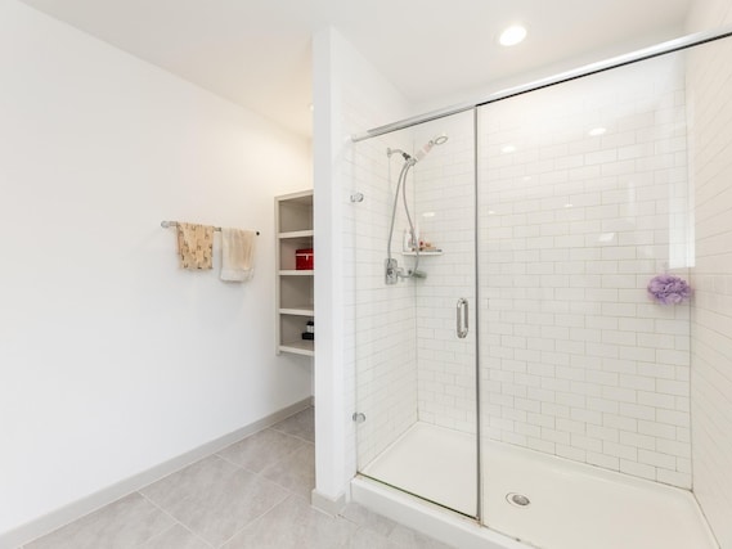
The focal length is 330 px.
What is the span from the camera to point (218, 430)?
2371mm

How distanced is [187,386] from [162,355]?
279 millimetres

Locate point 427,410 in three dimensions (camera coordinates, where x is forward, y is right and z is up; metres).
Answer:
(2.46, 0.46, -1.02)

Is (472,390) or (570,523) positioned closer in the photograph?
(570,523)

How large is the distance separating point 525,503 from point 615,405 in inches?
30.7

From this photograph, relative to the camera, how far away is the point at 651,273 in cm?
181

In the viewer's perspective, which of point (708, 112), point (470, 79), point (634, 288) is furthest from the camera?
point (470, 79)

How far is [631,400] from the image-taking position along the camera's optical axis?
74.2 inches

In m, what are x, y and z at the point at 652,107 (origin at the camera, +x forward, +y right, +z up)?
(1.80, 1.56, 0.91)

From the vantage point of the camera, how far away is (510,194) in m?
2.18

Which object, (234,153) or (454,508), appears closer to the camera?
(454,508)

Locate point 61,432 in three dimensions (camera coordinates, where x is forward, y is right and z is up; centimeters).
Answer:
(166, -153, -79)

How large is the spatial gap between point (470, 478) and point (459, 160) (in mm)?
1929

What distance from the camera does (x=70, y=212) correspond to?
170cm

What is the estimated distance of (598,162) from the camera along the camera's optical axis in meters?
1.92

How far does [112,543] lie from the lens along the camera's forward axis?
1535 mm

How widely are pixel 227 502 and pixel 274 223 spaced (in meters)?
1.96

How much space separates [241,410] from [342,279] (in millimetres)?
1500

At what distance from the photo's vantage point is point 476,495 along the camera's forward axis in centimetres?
162

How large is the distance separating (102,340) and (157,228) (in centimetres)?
71

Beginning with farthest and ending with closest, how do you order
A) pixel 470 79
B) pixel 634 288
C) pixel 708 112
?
pixel 470 79 > pixel 634 288 > pixel 708 112

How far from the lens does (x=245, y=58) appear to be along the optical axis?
1.99 m

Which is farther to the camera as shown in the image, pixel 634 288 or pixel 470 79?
pixel 470 79
